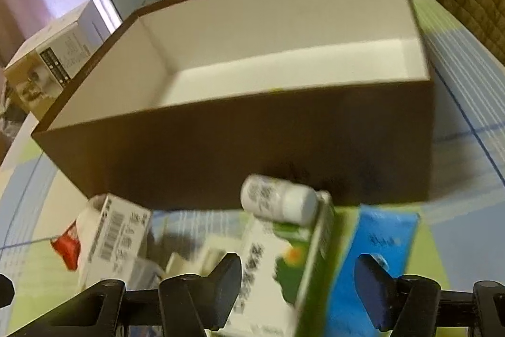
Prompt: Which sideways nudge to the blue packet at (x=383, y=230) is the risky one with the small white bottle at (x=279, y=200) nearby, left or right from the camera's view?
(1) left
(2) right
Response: 1

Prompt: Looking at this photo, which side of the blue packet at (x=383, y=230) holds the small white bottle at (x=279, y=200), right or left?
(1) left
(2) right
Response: 1

